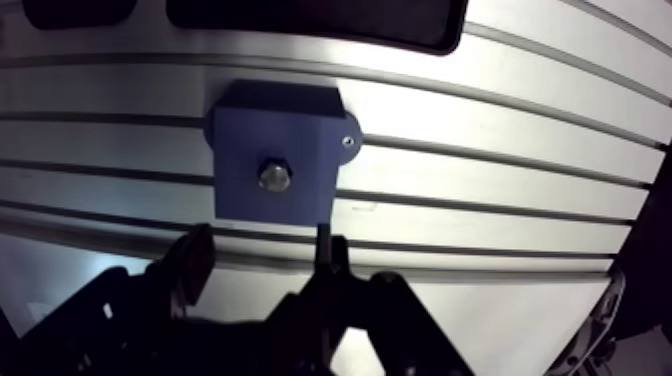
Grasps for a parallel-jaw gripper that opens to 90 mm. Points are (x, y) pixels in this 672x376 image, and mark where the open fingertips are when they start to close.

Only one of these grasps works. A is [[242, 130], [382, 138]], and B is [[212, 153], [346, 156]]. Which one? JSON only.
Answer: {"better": "B", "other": "finger_hits_object"}

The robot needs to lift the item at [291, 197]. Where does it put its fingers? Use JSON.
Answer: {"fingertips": [[209, 148], [348, 162]]}

